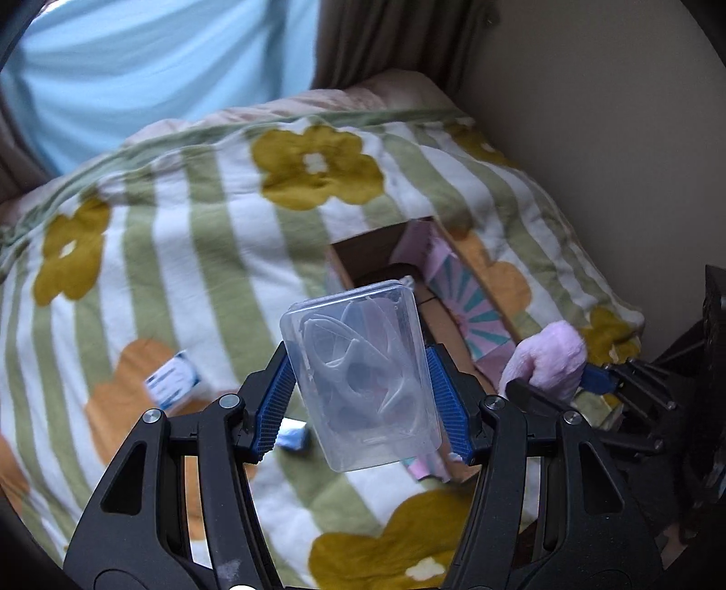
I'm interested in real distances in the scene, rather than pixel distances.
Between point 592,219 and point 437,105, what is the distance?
58.2 centimetres

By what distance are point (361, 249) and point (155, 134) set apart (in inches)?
22.77

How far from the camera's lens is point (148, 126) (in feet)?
1.532

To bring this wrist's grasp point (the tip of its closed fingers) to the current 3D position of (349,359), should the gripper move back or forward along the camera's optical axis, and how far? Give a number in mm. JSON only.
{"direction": "back", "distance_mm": 23}

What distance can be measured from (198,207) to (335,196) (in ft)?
0.814

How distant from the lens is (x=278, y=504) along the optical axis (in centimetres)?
25.6

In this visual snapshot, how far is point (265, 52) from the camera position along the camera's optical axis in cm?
67.5

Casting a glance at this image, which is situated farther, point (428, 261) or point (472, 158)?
point (472, 158)

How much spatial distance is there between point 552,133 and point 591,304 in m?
0.516

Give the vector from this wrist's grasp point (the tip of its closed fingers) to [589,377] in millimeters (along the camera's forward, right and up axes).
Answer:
(3, 154, -34)

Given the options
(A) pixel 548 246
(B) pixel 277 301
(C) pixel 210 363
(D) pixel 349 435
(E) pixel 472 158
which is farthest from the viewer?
(E) pixel 472 158

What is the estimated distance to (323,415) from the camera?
0.332 feet

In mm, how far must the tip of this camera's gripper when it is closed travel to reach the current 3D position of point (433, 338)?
293

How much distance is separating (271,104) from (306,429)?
745 millimetres

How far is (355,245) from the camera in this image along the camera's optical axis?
377 mm

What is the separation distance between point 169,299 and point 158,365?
0.337 ft

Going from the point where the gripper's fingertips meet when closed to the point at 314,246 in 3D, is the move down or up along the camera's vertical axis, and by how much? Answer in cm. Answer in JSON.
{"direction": "up", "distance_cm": 8.4}

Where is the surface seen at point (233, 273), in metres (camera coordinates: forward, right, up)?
(0.396, -0.199, 0.006)

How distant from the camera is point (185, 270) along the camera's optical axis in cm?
37.4

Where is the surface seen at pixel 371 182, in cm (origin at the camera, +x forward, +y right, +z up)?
(51.5, 1.8, 18.2)

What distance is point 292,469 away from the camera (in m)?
0.286

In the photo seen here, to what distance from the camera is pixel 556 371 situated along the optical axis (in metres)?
0.125

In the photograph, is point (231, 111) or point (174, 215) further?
point (231, 111)

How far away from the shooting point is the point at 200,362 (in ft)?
1.089

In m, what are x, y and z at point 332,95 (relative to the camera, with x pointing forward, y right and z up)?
(0.664, -0.084, 0.510)

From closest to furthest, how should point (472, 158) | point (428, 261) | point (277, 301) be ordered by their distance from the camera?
point (277, 301) → point (428, 261) → point (472, 158)
